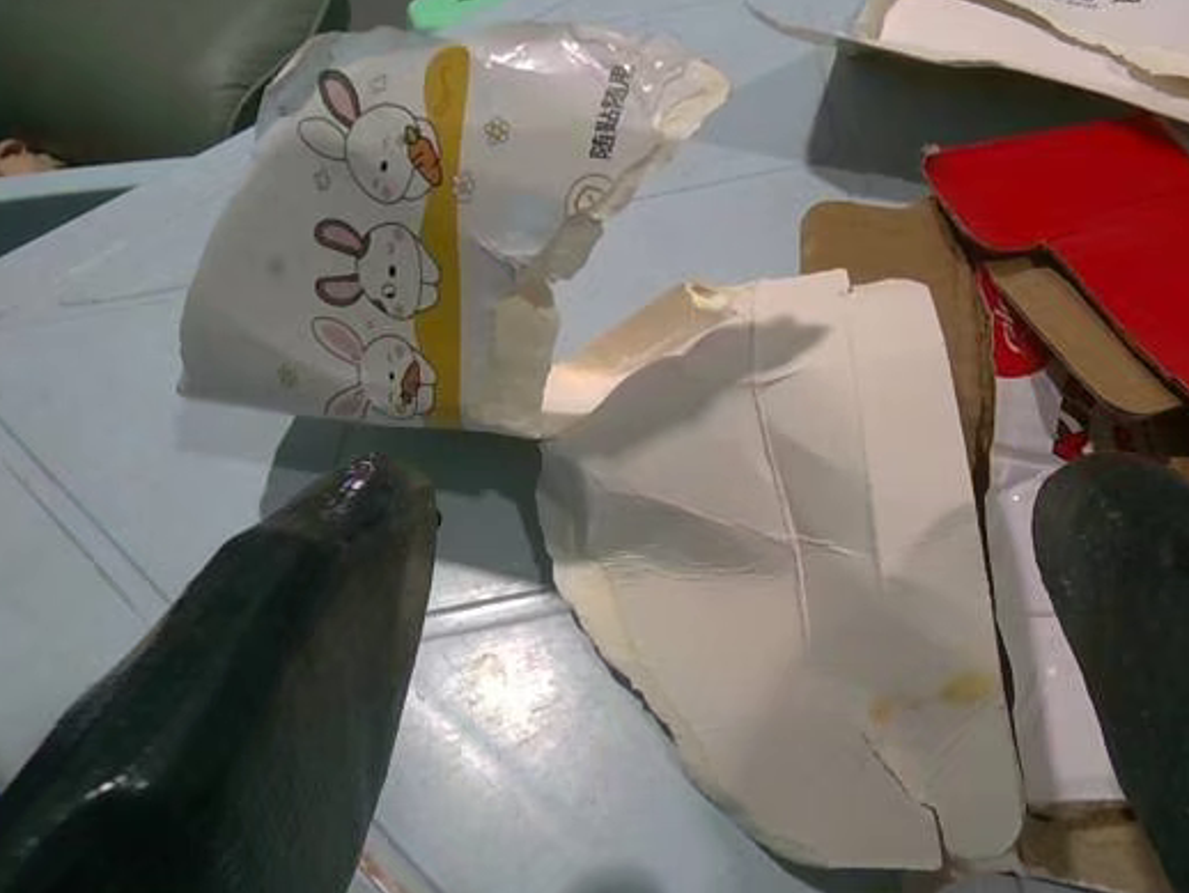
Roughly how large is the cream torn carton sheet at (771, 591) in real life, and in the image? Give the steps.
Actual size ≈ 9.0 cm
Endpoints: (723, 285), (815, 866)
Size in pixels = √((815 - 723)² + (866 - 285)²) = 588 px
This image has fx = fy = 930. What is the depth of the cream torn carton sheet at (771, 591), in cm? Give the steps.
Distance from the camera = focal length × actual size / size in pixels = 930 × 9.0 / 588 = 14.2 cm
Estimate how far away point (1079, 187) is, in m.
0.177
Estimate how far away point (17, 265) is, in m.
0.251
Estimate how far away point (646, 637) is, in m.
0.148
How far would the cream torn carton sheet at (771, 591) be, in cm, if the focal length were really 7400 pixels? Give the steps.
Distance from the camera = focal length × actual size / size in pixels = 7400 × 9.0 / 588 = 113.3 cm
